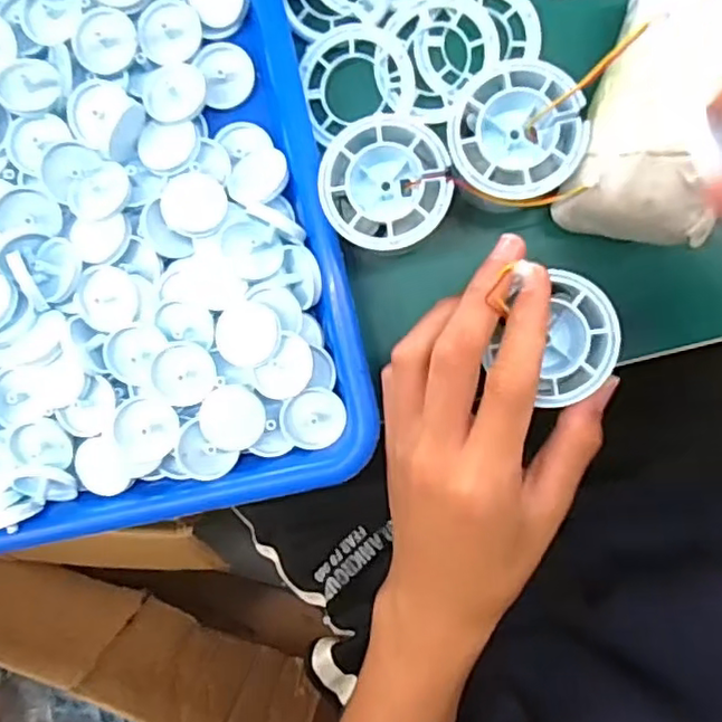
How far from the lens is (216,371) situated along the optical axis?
31.9cm

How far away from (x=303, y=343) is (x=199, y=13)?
16.8cm

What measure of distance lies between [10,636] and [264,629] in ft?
0.989

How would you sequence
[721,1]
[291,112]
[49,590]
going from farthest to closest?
[49,590] → [291,112] → [721,1]

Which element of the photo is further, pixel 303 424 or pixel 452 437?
pixel 303 424

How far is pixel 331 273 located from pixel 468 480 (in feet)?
0.373

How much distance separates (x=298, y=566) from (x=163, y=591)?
433mm

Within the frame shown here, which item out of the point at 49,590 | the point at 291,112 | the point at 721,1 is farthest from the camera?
the point at 49,590

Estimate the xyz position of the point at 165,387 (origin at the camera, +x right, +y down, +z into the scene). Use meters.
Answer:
(-0.093, 0.012, 0.318)

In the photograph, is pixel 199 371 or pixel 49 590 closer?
pixel 199 371

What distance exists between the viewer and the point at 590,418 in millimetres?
287

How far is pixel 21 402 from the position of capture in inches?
12.73

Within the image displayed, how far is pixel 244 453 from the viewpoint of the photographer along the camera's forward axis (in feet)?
1.085

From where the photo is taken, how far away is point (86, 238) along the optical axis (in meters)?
0.320

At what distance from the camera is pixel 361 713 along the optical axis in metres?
0.346

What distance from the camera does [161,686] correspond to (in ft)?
2.433

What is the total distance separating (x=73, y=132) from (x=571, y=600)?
1.249ft

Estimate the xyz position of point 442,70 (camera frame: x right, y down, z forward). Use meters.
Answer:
(0.038, -0.140, 0.325)

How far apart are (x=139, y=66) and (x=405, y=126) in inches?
5.70

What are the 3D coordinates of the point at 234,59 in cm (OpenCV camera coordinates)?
(-6.3, -14.8, 32.9)

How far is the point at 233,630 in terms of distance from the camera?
863mm

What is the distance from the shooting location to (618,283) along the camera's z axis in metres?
0.337
